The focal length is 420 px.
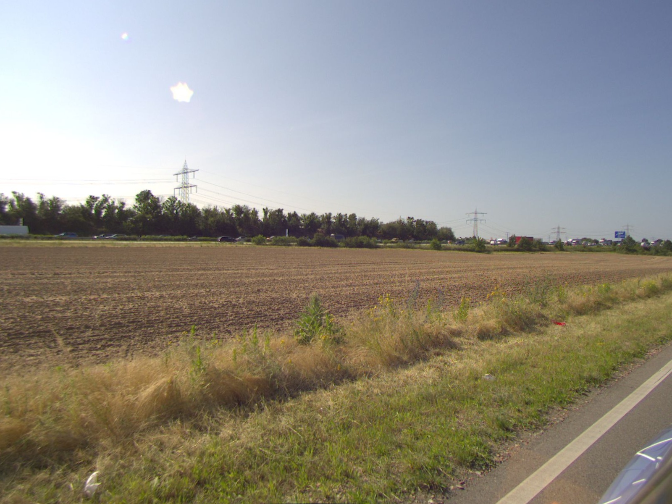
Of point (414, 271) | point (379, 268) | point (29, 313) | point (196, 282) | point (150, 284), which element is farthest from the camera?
point (379, 268)

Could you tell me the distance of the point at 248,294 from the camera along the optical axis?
44.3 ft

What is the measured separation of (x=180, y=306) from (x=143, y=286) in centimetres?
521

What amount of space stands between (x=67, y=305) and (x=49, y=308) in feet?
2.43

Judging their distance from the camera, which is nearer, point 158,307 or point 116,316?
point 116,316

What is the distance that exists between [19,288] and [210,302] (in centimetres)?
706

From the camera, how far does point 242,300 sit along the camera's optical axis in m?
12.2

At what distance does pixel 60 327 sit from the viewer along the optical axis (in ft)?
26.3

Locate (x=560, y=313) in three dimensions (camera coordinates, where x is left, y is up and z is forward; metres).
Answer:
(-5.11, -1.34, 9.79)

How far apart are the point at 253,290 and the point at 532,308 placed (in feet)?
29.4

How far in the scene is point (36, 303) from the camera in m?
10.5

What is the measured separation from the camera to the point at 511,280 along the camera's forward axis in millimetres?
21475

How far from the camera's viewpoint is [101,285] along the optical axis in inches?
594

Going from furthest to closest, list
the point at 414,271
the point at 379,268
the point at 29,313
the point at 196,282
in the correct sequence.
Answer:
1. the point at 379,268
2. the point at 414,271
3. the point at 196,282
4. the point at 29,313

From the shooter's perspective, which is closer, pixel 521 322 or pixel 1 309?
pixel 521 322

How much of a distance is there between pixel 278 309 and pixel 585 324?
275 inches

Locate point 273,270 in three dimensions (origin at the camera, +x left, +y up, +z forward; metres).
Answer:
(3.86, -1.10, 25.43)

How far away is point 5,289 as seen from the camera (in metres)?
12.8

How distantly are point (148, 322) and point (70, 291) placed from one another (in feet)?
20.3

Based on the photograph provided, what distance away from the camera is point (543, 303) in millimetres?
10757

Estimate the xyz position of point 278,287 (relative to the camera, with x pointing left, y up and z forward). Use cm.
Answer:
(224, -131, 1610)

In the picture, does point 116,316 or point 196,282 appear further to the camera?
point 196,282

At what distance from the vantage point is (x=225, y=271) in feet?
78.2
